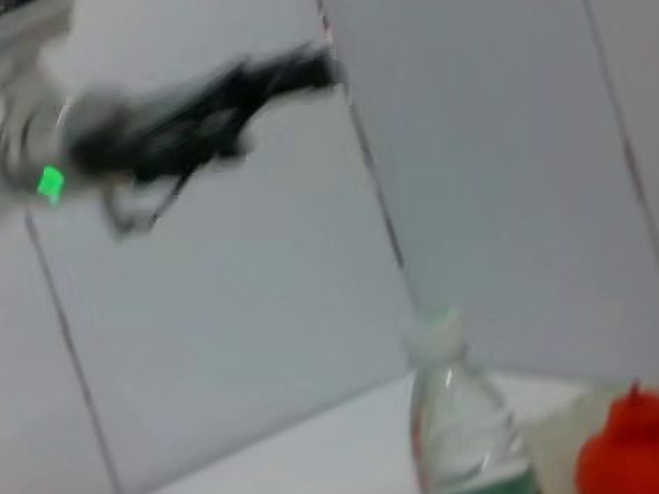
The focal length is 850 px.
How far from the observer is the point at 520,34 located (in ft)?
2.530

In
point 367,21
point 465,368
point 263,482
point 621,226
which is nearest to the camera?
point 465,368

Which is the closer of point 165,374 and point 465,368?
point 465,368

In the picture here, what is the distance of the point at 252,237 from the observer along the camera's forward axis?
101.8 centimetres

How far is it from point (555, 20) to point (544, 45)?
0.090 feet

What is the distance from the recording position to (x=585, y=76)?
72.0 centimetres

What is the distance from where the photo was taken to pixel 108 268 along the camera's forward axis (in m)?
0.950

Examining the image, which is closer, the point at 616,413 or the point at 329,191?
the point at 616,413

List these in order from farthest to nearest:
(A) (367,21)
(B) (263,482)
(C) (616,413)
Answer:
(A) (367,21) > (B) (263,482) > (C) (616,413)

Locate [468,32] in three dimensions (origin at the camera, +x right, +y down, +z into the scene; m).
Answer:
(0.136, -0.210, 0.835)

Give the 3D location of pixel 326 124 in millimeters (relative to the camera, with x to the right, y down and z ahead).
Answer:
(-3, -154, 1062)

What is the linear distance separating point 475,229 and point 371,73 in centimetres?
23.3

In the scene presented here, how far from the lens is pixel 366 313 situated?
1.072 meters

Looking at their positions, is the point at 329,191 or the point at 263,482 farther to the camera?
the point at 329,191

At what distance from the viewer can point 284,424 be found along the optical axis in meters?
1.021

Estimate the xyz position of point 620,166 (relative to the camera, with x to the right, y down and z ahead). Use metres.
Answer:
(0.241, -0.067, 0.717)

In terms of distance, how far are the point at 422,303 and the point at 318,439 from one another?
23.6cm

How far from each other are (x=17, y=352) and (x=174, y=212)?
229 millimetres

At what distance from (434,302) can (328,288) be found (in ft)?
0.432

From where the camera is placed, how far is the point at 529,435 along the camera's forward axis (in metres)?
0.604

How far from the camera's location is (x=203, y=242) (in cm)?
99.4

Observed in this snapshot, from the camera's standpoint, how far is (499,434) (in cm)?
43.8

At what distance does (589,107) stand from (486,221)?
0.206 m
